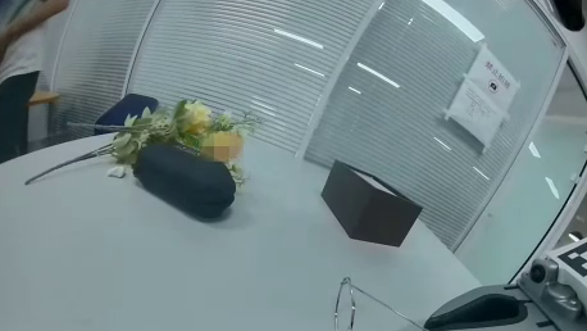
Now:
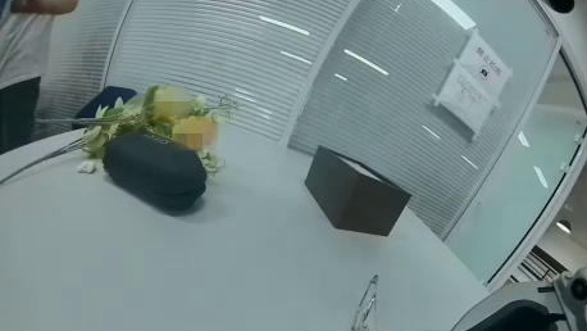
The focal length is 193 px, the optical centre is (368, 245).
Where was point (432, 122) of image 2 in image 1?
[443, 135]
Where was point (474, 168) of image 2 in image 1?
[485, 180]
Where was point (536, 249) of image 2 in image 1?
hidden
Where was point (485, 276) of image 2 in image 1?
hidden
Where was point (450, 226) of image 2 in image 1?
[461, 238]
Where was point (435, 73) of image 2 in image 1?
[445, 88]
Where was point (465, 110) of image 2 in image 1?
[475, 124]
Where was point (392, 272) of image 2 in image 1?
[403, 281]
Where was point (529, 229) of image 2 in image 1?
[541, 240]
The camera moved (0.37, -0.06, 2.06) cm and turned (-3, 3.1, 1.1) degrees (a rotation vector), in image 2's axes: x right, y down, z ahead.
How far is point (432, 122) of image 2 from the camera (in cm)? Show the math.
Match in image 1: (443, 135)
Lens distortion: too large to triangulate
Depth by eye: about 84.5 cm
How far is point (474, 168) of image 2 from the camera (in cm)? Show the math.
Match in image 1: (485, 180)
Lens distortion: too large to triangulate
Depth by eye: about 104.5 cm
